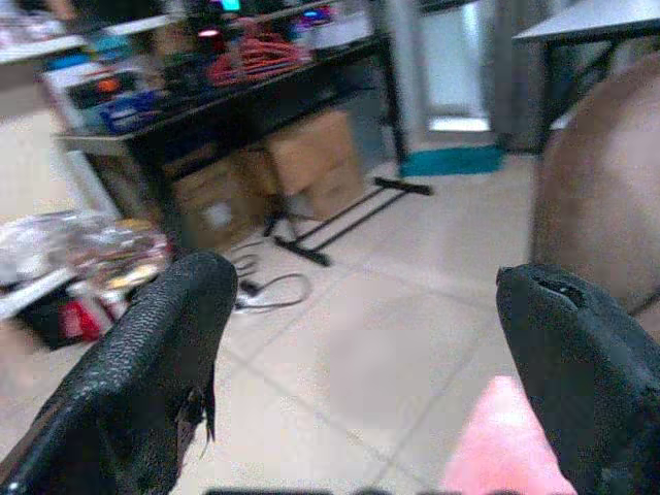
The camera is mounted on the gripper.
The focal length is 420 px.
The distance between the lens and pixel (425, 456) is 0.92 meters.
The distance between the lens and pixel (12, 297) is 1.43 meters.
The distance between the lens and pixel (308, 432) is 1.03 meters.
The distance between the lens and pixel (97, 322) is 1.51 meters.
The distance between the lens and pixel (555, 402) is 0.08 meters.
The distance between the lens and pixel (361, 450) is 0.97 meters.
